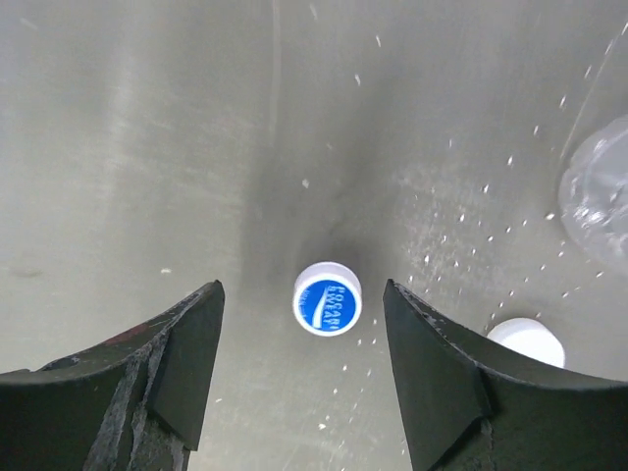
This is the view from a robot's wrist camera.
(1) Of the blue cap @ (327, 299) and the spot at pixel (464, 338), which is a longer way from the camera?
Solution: the blue cap @ (327, 299)
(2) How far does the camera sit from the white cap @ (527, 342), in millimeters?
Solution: 173 mm
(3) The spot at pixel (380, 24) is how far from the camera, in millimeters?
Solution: 152 mm
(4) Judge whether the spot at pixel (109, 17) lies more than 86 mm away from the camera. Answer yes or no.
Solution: yes
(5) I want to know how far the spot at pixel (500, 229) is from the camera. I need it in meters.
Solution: 0.169 m
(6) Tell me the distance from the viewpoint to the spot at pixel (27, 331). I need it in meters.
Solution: 0.194 m
